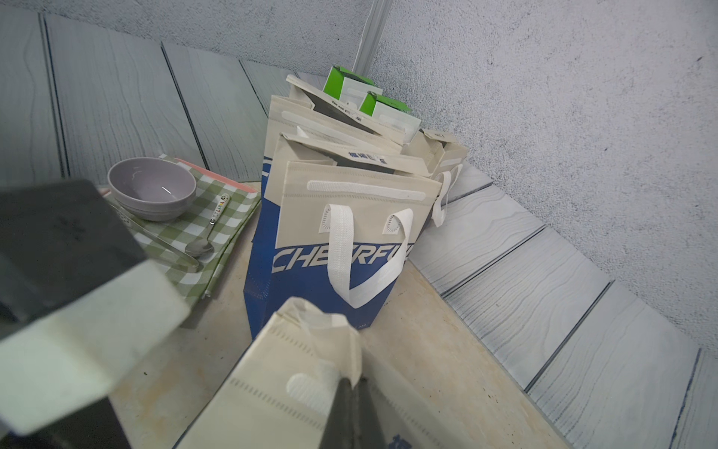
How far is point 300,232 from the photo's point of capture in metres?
0.248

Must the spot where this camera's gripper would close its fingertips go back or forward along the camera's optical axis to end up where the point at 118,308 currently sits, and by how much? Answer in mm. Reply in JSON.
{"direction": "back", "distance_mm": 37}

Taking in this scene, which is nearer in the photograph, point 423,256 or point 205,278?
point 205,278

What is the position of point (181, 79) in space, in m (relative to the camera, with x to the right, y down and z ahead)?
(-0.312, -0.268, 0.454)

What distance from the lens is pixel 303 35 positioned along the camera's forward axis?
53.1 cm

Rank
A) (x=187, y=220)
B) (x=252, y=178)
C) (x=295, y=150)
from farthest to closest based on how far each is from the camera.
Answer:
(x=252, y=178), (x=187, y=220), (x=295, y=150)

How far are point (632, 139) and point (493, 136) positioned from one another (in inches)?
7.29

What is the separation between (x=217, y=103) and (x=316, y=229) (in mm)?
421

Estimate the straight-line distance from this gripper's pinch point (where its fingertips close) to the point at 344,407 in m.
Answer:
0.020

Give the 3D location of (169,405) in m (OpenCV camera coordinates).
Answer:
(-0.205, 0.172, 0.278)

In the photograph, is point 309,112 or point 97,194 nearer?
point 97,194

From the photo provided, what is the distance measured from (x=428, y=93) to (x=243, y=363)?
0.605 metres

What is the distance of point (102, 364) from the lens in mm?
53

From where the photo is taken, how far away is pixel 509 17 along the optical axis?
1.407ft

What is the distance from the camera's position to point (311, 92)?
35.6 cm

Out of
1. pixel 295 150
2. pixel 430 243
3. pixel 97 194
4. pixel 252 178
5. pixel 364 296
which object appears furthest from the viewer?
pixel 252 178

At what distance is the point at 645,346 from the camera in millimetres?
372

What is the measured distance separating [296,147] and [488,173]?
419 millimetres

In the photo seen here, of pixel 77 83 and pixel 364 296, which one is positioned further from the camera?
pixel 77 83

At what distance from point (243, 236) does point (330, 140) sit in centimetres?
25.1

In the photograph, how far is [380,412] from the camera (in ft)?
0.276

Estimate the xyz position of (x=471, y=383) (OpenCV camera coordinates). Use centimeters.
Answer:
(20.7, 23.8, 44.4)

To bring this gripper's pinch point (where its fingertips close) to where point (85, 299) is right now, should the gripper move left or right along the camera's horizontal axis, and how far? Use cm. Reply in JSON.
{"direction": "left", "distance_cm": 5.8}

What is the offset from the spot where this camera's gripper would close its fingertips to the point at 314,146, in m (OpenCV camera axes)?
(-0.037, -0.129, 0.135)

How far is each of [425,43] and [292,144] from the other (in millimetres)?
484

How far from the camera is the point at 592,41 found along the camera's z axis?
369mm

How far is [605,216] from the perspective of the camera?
1.290 feet
